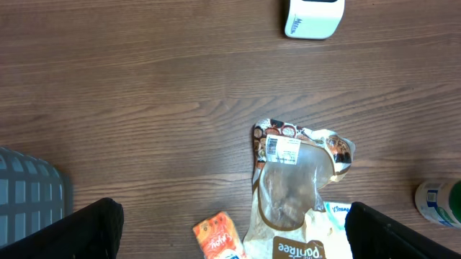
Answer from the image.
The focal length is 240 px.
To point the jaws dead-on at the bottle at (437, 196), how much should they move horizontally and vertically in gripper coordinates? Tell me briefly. The gripper should go 28.6 cm right and 15.2 cm down.
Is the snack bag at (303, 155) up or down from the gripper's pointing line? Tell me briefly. Shift down.
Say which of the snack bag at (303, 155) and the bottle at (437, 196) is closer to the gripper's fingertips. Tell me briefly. That's the snack bag.
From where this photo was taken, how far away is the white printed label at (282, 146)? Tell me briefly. 32.5 cm.
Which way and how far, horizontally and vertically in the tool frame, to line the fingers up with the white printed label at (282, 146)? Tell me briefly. Move 7.1 cm right and 9.1 cm down.
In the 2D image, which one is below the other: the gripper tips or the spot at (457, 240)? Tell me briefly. The spot at (457, 240) appears below the gripper tips in the 2D image.
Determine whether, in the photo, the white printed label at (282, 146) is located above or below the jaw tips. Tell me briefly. In the photo, the white printed label at (282, 146) is above the jaw tips.
